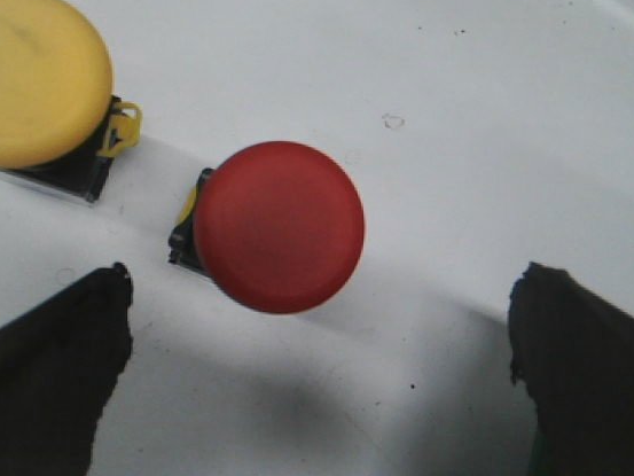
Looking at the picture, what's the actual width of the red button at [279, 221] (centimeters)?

I'd estimate 4 cm.

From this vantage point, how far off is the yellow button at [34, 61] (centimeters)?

Maybe 11 cm.

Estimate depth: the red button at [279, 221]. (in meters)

The red button at [279, 221] sits about 0.12 m away.

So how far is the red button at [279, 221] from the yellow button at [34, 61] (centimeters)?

My estimate is 6 cm.

